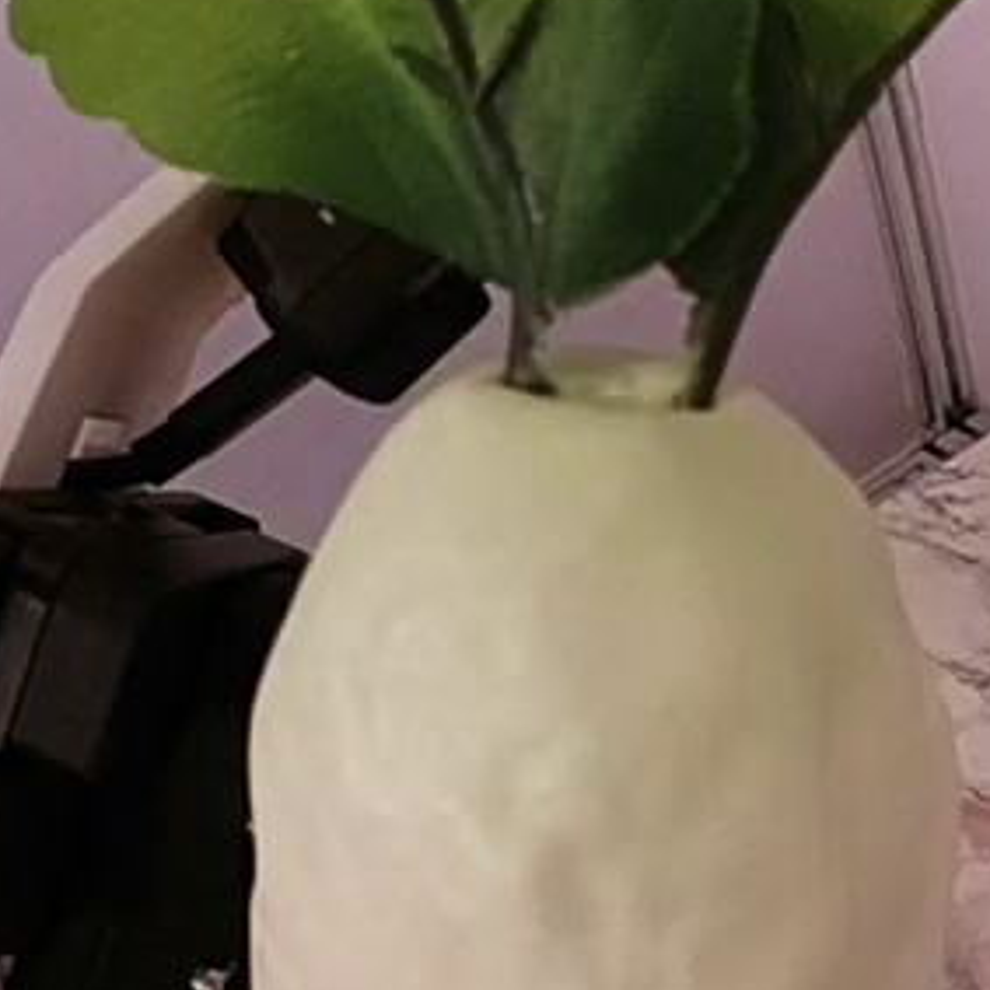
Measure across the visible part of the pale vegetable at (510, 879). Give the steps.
Actual size ≈ 4.5 cm
Edges: (260, 879), (946, 879)
Apparent size = 946 - 260 = 686 px
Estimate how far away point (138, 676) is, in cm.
10.8
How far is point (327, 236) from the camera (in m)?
0.13
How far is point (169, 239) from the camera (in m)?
0.13
